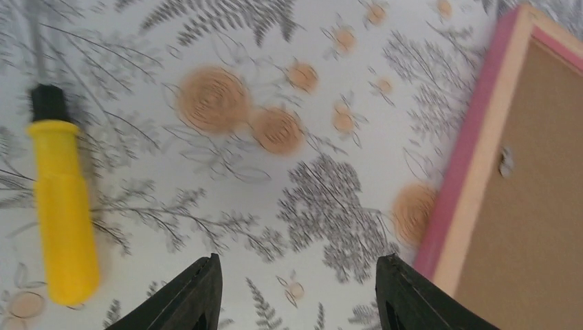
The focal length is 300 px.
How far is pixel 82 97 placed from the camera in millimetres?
154

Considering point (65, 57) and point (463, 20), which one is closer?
point (65, 57)

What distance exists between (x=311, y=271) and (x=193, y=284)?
0.343ft

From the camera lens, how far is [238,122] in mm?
172

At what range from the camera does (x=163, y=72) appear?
0.547ft

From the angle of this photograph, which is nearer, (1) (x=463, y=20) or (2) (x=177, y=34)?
(2) (x=177, y=34)

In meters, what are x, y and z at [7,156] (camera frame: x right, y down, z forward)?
(-0.137, -0.004, 0.141)

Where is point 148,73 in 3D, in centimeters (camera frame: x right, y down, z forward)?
(-8.0, -5.0, 16.4)

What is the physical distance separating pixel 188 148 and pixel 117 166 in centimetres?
3.6

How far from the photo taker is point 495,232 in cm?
19.7

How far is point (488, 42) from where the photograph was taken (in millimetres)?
233

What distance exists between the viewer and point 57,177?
13.1 cm

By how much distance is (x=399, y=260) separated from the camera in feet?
0.269

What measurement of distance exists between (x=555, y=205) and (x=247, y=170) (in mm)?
220

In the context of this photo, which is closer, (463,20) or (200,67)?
(200,67)

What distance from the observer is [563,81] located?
23.3 centimetres

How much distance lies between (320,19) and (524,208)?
19.1 cm

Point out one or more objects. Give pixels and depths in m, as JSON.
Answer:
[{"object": "yellow-handled screwdriver", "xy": [62, 207], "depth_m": 0.129}]
